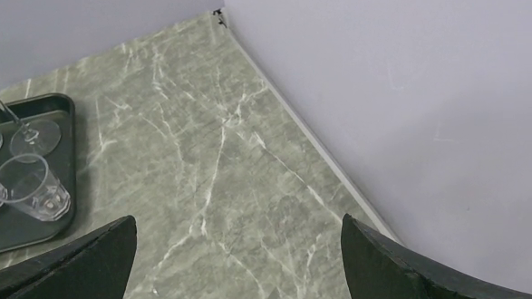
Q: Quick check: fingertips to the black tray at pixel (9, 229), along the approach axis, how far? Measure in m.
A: Approximately 0.15 m
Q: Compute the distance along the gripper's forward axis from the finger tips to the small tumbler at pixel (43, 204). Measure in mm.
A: Approximately 173 mm
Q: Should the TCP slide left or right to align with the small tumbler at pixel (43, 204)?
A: Left
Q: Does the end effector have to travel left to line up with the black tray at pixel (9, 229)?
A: Yes
